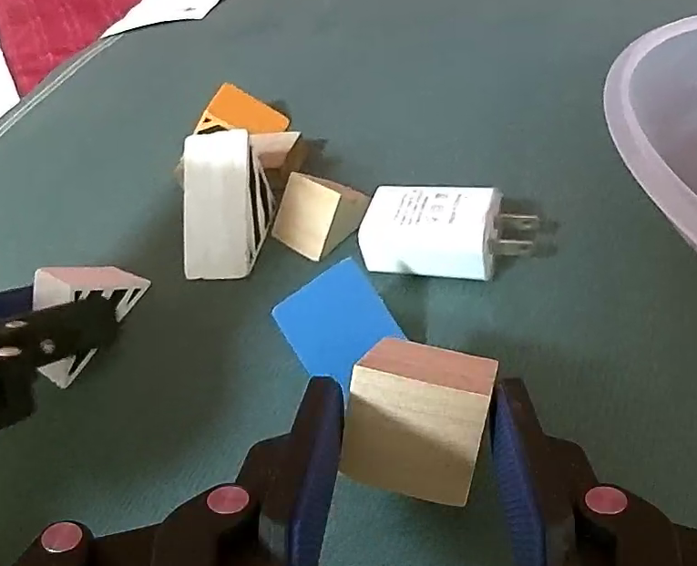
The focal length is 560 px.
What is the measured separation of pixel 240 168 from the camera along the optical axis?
210 millimetres

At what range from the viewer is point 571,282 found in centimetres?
17.5

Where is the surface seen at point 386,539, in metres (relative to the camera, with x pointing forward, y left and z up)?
(0.134, -0.008, -0.066)

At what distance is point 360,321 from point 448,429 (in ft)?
0.197

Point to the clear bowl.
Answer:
(684,66)

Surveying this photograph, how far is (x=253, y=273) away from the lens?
215mm

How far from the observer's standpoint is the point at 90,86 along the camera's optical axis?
16.89 inches

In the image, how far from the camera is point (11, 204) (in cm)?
31.7

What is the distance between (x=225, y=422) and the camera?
0.170 m

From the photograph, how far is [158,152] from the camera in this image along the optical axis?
30.5 cm

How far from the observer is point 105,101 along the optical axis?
1.282ft

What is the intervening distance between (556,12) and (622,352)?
27.1 cm

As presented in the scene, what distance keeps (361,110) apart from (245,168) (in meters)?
0.096

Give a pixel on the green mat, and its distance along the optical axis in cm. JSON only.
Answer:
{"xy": [684, 494], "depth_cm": 11.8}

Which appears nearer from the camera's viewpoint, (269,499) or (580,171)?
(269,499)

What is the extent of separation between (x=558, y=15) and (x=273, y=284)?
0.266 meters

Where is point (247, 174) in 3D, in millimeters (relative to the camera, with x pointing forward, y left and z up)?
(210, 39, 41)

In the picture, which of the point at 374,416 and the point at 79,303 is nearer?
the point at 374,416

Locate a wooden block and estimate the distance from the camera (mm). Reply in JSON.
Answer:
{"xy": [418, 420], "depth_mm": 112}

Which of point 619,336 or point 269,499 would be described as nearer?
point 269,499
